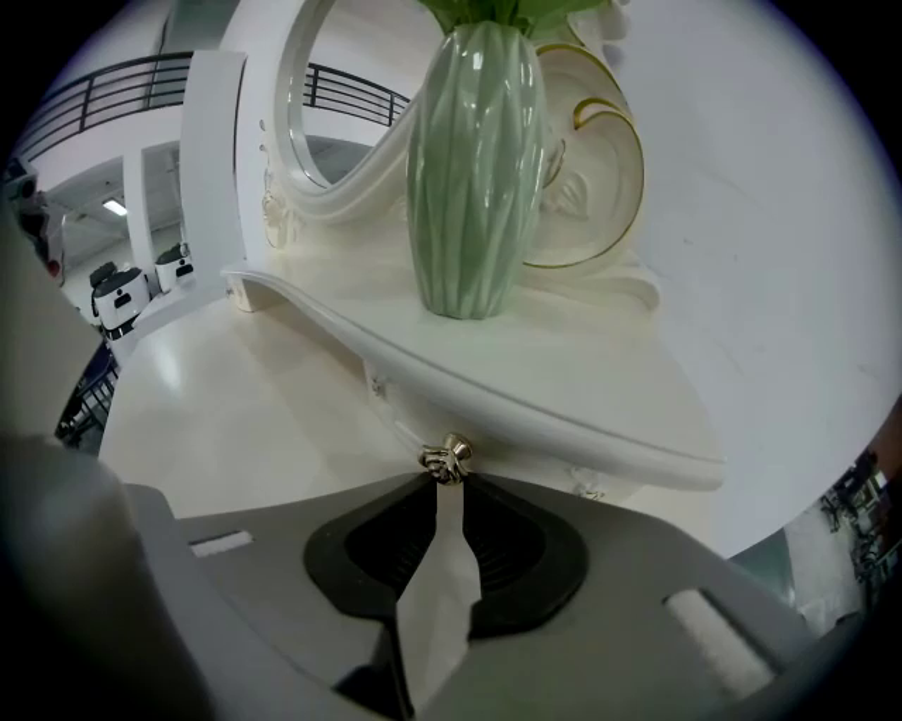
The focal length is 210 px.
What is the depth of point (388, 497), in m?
0.077
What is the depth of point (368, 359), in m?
0.087
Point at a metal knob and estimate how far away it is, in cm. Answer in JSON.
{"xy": [446, 459], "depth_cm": 10.3}
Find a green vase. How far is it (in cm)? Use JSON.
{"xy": [475, 169], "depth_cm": 5.4}
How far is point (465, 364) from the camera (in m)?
0.065
